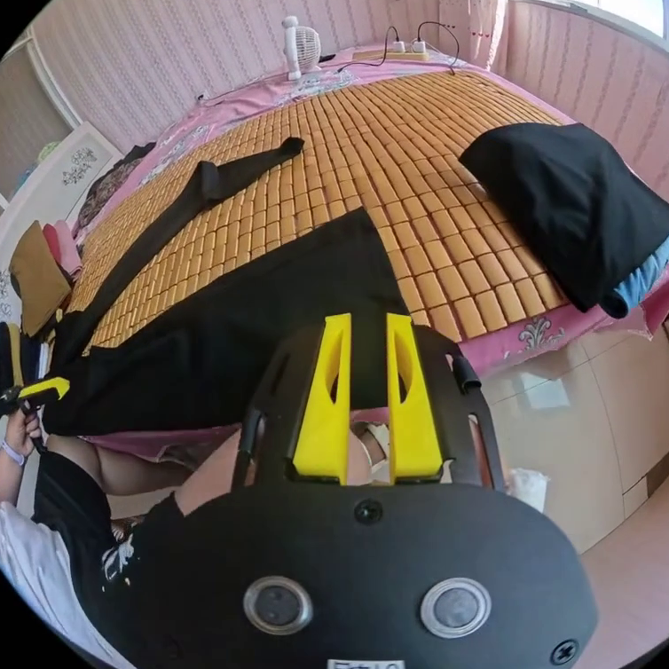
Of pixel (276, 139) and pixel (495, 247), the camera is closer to pixel (495, 247).
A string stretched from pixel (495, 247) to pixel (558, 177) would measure 0.13 m.
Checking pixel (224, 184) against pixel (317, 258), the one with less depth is pixel (317, 258).
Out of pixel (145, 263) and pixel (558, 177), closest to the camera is pixel (558, 177).
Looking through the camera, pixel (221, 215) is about 0.40 m away.
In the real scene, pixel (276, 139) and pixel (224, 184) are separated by 0.19 m, point to point.
